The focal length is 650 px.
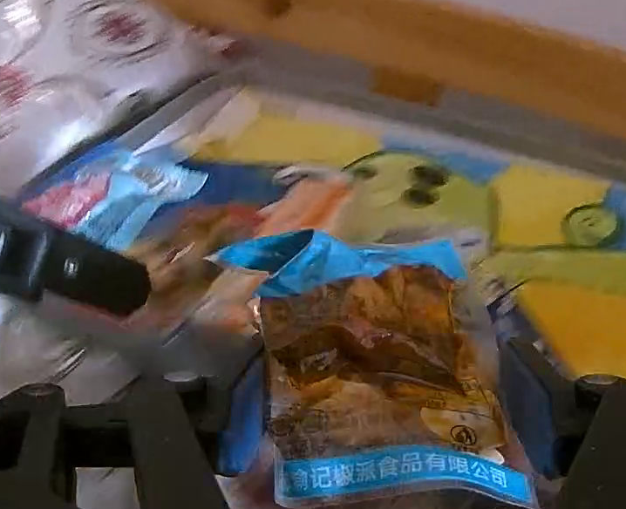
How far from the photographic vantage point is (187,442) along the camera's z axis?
0.260 ft

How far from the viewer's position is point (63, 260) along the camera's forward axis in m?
0.14

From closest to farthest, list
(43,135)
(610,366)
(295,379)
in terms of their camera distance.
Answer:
(295,379)
(610,366)
(43,135)

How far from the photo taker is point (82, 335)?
0.30m

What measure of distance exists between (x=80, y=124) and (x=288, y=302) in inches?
11.29

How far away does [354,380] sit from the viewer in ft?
0.42

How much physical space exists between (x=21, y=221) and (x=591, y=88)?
0.36 meters

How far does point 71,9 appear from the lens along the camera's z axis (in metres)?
0.41

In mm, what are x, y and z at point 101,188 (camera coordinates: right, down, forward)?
(-119, -35, 350)

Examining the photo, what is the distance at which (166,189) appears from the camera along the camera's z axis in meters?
0.38

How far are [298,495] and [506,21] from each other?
1.194 feet

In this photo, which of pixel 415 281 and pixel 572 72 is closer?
pixel 415 281

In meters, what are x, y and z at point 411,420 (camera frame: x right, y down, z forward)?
(0.018, 0.032, 0.121)

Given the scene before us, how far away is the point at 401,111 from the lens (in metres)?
0.43

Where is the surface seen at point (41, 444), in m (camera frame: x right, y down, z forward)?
(-0.035, 0.025, 0.077)

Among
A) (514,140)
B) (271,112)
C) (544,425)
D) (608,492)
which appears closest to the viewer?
(608,492)

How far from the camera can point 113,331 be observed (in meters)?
0.28

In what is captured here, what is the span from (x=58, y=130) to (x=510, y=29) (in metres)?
0.29

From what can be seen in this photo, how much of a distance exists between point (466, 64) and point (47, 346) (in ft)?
1.02

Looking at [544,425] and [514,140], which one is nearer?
[544,425]

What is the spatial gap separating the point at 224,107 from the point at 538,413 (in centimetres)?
38.7

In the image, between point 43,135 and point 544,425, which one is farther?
point 43,135

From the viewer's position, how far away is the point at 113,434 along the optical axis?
0.09 m
